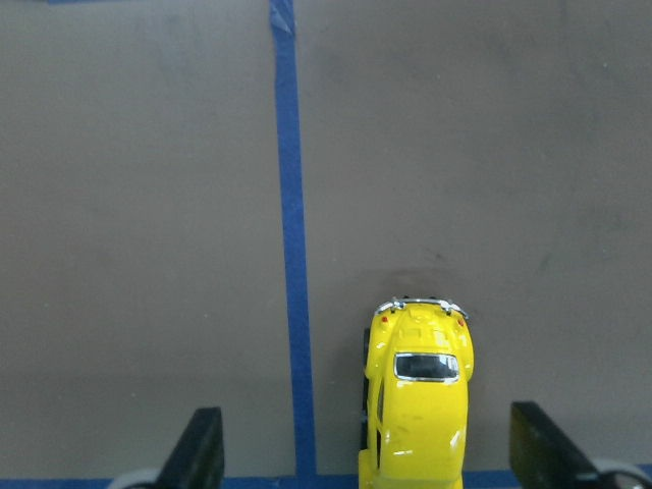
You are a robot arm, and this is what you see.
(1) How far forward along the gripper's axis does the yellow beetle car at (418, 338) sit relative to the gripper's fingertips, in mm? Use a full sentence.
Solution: For the fingertips to be even with the yellow beetle car at (418, 338), the arm must advance 40 millimeters.
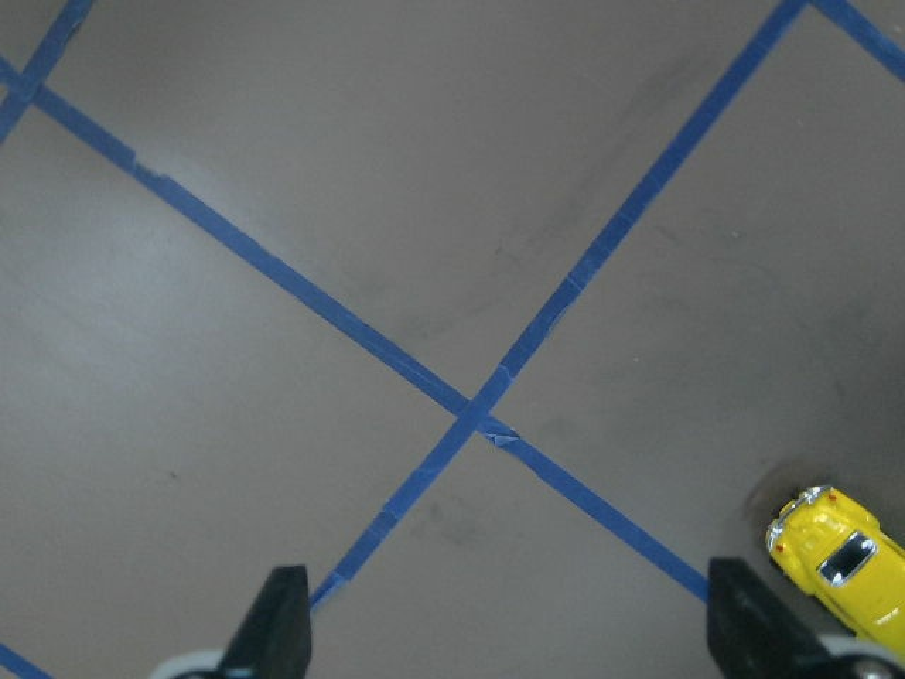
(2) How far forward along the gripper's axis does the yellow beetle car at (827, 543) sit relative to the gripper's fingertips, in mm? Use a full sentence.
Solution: For the fingertips to be even with the yellow beetle car at (827, 543), the arm must advance 128 millimeters.
